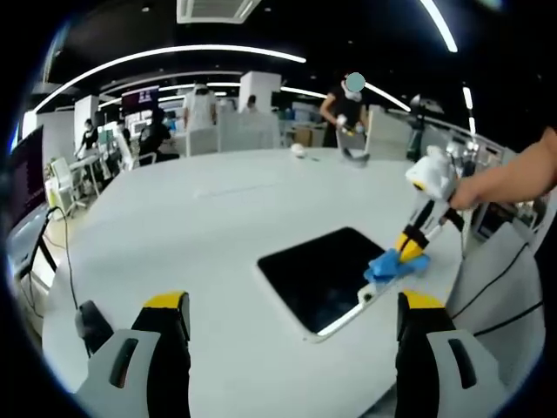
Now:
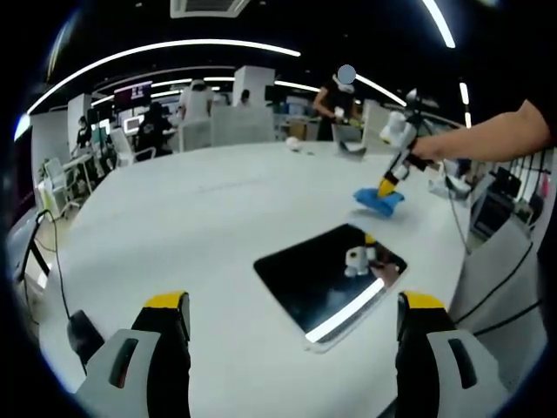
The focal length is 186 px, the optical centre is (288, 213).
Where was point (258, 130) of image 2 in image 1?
[264, 136]
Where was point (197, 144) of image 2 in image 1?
[204, 149]
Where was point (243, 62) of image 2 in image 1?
[249, 67]
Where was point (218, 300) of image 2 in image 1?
[223, 295]
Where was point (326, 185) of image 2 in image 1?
[330, 190]
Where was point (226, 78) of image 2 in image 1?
[233, 84]
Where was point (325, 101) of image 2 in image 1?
[331, 108]
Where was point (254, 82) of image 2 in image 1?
[260, 87]
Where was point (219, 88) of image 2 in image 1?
[226, 93]
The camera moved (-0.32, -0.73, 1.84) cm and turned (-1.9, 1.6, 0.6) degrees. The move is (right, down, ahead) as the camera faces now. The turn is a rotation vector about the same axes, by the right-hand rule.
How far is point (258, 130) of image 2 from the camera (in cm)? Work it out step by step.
Same point in image 1: (264, 136)
Lens distortion: too large to triangulate
Estimated depth ≈ 115.0 cm
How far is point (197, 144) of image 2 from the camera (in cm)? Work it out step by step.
Same point in image 1: (204, 149)
Lens distortion: too large to triangulate
Estimated depth ≈ 154.6 cm
